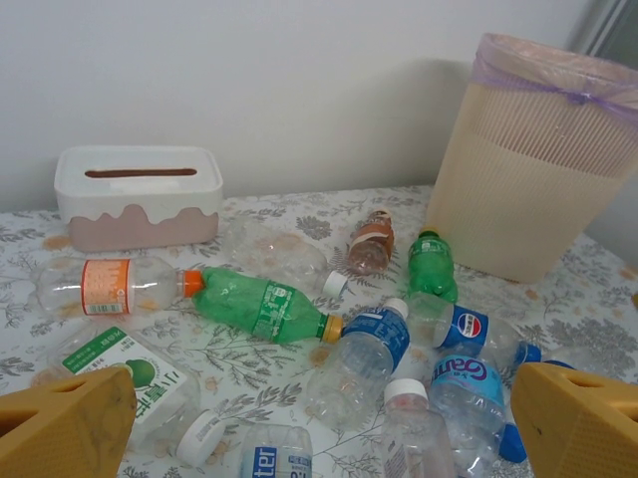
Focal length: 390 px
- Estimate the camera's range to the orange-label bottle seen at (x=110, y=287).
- Relative to the camera, the orange-label bottle seen at (x=110, y=287) sits at a depth of 0.387 m.
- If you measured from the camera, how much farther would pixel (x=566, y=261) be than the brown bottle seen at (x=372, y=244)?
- Measured from the camera, pixel (x=566, y=261) sits behind the brown bottle seen at (x=372, y=244) by 0.176 m.
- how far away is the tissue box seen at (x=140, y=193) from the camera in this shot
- The tissue box seen at (x=140, y=193) lies at roughly 0.459 m from the camera.
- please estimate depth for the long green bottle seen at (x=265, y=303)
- From the viewpoint of this photo, the long green bottle seen at (x=265, y=303) is 0.405 m away.
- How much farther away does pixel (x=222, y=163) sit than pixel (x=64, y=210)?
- Relative to the camera, pixel (x=222, y=163) is deeper than pixel (x=64, y=210) by 0.221 m.
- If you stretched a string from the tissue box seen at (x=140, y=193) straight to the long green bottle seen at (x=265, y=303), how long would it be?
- Between the tissue box seen at (x=140, y=193) and the long green bottle seen at (x=265, y=303), the distance is 0.203 m.
